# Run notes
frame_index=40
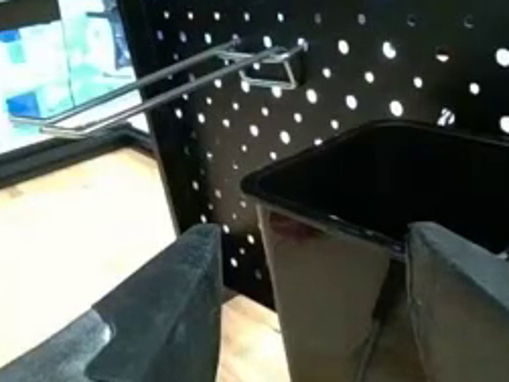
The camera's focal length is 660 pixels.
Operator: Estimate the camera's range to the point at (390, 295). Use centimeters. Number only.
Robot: 19.3
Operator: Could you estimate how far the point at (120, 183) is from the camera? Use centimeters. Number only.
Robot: 68.2
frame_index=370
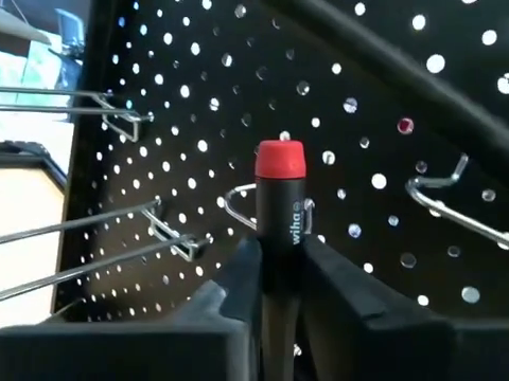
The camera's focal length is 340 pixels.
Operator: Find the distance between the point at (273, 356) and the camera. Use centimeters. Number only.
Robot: 10.4
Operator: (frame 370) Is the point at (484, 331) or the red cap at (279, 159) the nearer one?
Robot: point at (484, 331)
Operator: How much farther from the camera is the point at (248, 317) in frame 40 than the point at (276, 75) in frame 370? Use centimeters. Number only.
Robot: 25.5
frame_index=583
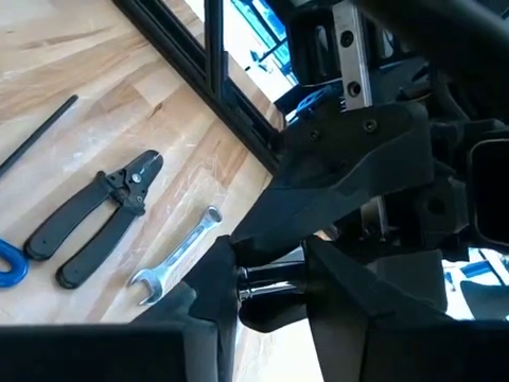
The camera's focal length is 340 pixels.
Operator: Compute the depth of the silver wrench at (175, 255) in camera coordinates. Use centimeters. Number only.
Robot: 30.9
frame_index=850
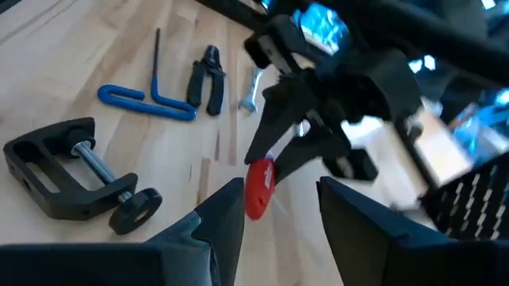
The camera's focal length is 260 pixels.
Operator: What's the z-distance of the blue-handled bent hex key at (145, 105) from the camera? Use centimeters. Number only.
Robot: 28.1
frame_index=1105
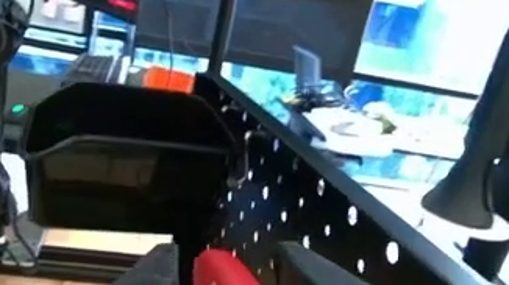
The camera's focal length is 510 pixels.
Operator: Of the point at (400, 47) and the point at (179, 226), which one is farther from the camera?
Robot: point at (400, 47)
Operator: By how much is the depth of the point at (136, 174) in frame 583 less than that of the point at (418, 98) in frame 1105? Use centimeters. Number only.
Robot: 366.2
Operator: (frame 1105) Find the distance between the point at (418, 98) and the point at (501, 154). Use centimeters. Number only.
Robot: 209.8
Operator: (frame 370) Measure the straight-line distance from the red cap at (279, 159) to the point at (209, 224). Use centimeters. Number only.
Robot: 12.4
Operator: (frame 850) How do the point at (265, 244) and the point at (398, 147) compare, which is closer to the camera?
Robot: point at (265, 244)
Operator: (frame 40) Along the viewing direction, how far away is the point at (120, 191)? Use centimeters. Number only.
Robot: 66.4
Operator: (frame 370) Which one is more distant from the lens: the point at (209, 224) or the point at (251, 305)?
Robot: point at (209, 224)
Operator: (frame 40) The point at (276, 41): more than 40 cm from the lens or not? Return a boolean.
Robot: False
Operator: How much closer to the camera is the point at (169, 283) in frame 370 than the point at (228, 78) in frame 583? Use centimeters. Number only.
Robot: 25.3
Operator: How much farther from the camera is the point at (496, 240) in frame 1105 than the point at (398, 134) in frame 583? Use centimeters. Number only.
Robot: 185.8
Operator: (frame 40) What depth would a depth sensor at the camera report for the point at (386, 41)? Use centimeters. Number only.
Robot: 26.6
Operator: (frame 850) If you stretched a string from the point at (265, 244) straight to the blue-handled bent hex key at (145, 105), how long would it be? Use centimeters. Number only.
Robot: 19.6
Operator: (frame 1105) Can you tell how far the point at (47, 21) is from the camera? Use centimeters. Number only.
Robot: 266.4
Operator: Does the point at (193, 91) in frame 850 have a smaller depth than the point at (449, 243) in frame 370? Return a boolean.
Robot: False
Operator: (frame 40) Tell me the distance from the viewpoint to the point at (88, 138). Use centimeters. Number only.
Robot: 80.7
